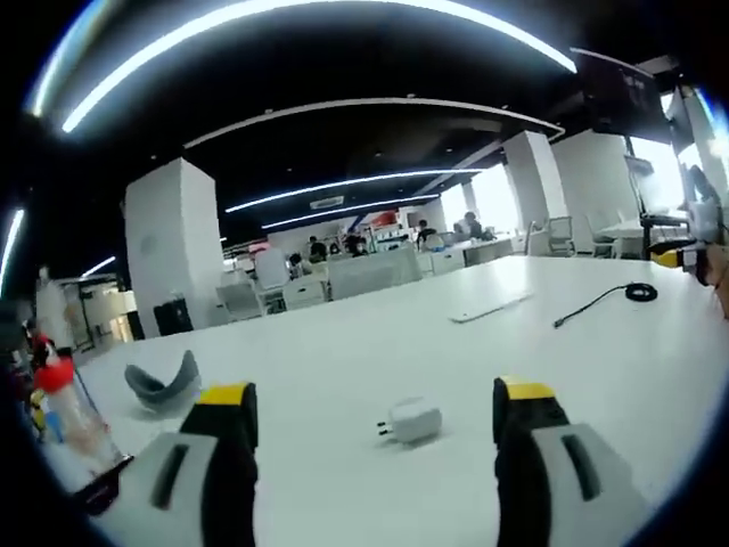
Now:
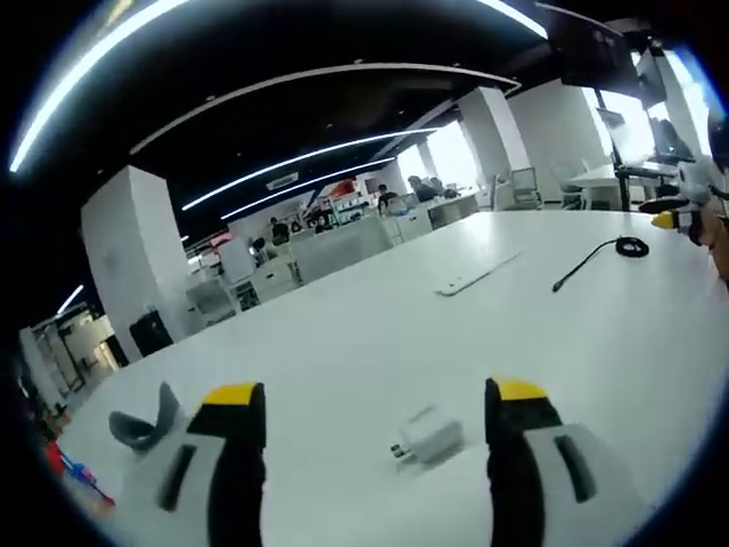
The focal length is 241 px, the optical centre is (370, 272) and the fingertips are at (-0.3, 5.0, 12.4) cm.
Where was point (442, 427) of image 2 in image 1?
[425, 412]
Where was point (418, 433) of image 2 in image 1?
[402, 413]
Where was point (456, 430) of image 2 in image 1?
[438, 416]
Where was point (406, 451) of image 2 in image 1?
[390, 430]
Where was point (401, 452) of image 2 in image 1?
[385, 430]
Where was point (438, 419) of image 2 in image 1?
[424, 406]
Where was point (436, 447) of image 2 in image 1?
[420, 429]
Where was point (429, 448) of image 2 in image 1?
[412, 429]
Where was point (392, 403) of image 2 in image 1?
[388, 396]
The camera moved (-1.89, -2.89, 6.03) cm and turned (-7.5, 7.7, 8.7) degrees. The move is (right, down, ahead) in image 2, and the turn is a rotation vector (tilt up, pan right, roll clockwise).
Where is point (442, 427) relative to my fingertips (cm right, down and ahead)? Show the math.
Same point in image 1: (425, 412)
Lens distortion: too large to triangulate
Depth: about 16.2 cm
Right of the camera: about 5.9 cm
Down from the camera: about 12.8 cm
Offset = (right, down, depth) - fingertips = (5.9, 12.8, 16.2) - (-0.3, 5.0, 12.4) = (6.2, 7.8, 3.8) cm
Between the fingers? no
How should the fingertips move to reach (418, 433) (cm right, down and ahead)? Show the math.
Same point in image 1: (402, 413)
Lens distortion: too large to triangulate
Depth: about 16.5 cm
Right of the camera: about 4.0 cm
Down from the camera: about 13.4 cm
Offset = (right, down, depth) - fingertips = (4.0, 13.4, 16.5) - (-0.3, 5.0, 12.4) = (4.3, 8.4, 4.1) cm
Between the fingers? no
